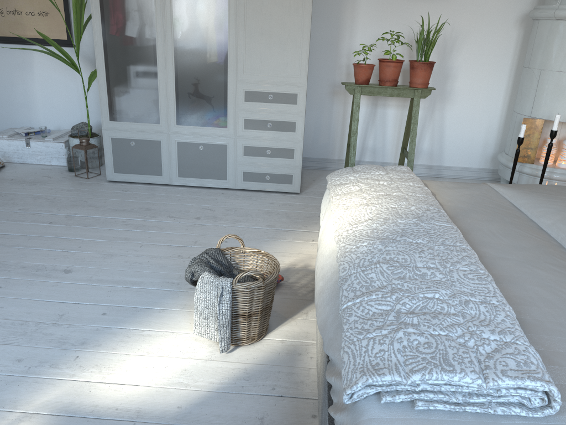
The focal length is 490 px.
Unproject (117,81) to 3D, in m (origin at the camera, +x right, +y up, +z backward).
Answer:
(-2.02, 1.71, -5.98)

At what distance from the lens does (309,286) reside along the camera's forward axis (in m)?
2.35

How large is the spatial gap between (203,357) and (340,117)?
109 inches

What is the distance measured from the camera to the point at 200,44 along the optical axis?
551 centimetres

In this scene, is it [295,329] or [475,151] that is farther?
[475,151]

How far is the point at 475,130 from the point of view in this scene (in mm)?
4067

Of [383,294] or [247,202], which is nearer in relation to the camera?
[383,294]

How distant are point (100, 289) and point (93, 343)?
411 mm

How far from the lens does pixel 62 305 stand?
2.10m

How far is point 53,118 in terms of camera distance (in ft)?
13.9

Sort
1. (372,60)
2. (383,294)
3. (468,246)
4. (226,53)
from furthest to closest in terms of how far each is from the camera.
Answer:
(226,53), (372,60), (468,246), (383,294)

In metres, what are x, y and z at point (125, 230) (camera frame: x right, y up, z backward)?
(-0.92, -0.05, -2.85)

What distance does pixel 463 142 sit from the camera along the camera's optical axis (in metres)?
4.11

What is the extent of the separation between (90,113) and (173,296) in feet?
8.64

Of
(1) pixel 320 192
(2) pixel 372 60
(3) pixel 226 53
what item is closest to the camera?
(1) pixel 320 192

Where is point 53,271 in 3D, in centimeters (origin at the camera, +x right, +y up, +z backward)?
(-111, -24, -236)

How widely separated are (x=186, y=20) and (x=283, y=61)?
271 centimetres

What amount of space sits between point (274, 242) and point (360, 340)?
70.6 inches

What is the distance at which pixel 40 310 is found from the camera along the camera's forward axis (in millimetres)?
2058

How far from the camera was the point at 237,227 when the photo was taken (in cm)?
297

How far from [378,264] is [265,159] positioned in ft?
7.61

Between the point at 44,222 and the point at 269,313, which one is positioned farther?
the point at 44,222

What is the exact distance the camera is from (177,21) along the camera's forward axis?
215 inches
